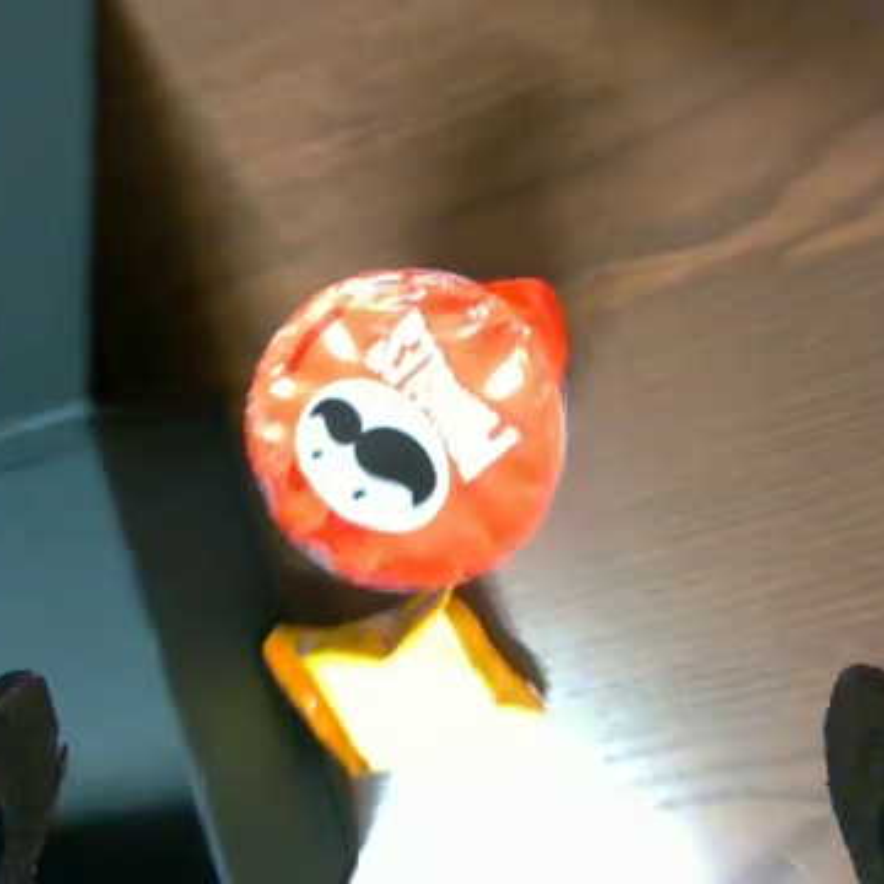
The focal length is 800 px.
With respect to the TCP, which is closer, the yellow packet or the red can?
red can
